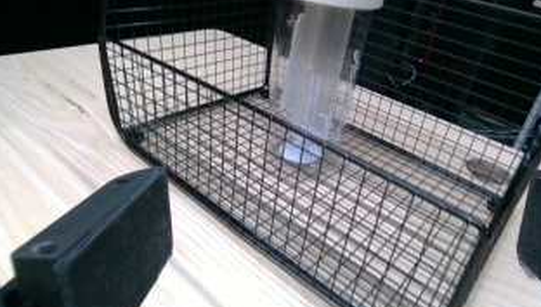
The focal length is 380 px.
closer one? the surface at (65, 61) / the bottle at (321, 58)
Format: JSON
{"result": "bottle at (321, 58)"}

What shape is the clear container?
Roughly cylindrical

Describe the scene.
A black wire mesh basket sits on a pale wooden surface, with a clear cylindrical container with a white top inside it. Dark gripper fingers show at the left and right edges. The background is mostly dark.

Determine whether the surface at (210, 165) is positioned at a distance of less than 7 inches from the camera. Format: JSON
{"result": false}

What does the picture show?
A robot gripper's view of a clear container standing in a black wire basket on a light wooden surface.

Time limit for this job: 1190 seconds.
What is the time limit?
1190 seconds

